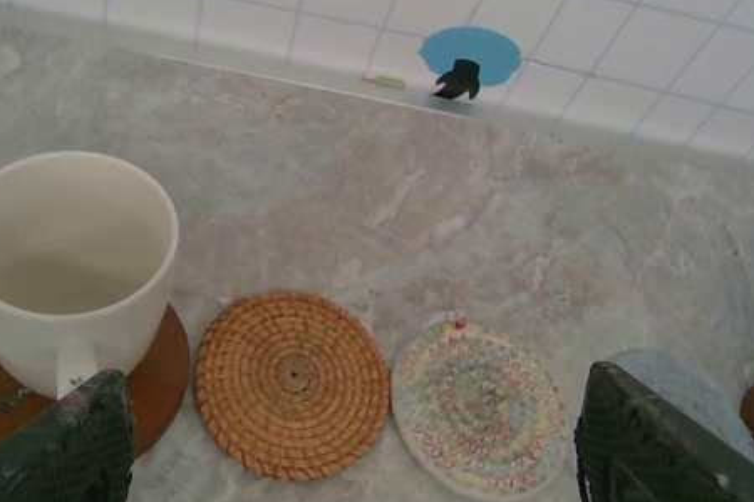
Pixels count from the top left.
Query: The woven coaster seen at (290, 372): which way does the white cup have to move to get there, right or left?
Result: Right
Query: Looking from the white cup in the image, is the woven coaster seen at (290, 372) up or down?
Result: Down
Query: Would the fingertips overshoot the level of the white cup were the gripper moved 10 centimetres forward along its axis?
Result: No
